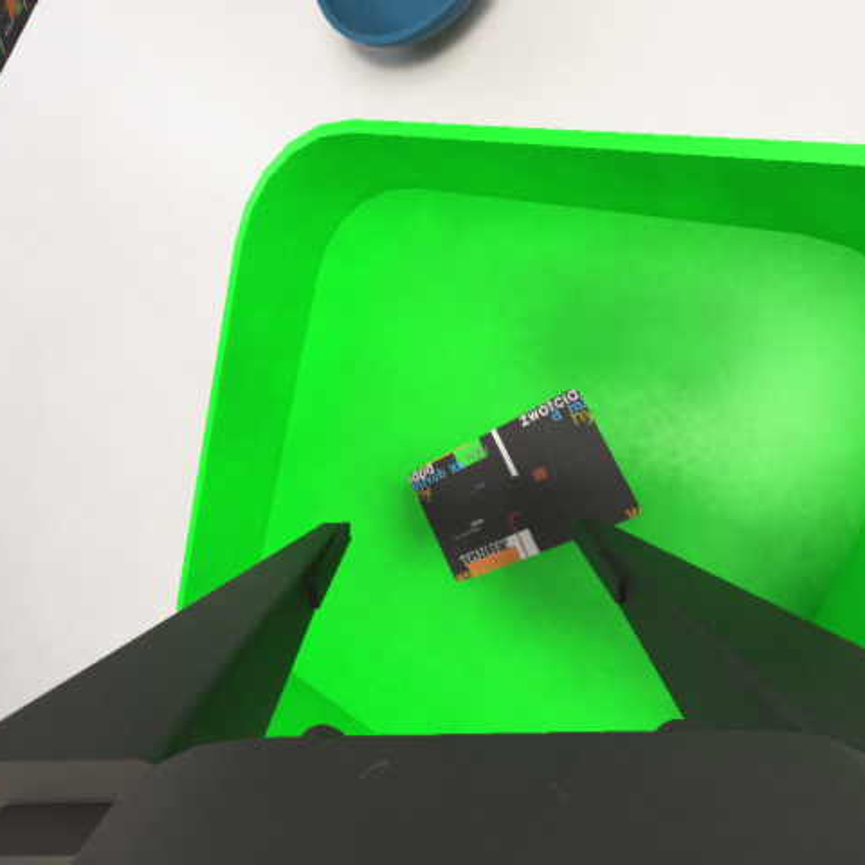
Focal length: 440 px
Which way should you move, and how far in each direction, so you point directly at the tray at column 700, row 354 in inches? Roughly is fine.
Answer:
3 right, 2 up
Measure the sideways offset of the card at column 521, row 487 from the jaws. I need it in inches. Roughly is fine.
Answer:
1 right
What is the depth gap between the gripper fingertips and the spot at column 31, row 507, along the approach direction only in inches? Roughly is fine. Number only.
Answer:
9
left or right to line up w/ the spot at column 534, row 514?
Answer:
right
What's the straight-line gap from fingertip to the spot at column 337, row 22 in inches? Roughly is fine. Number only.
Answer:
8
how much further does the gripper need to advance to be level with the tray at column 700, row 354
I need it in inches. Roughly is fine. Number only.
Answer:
1
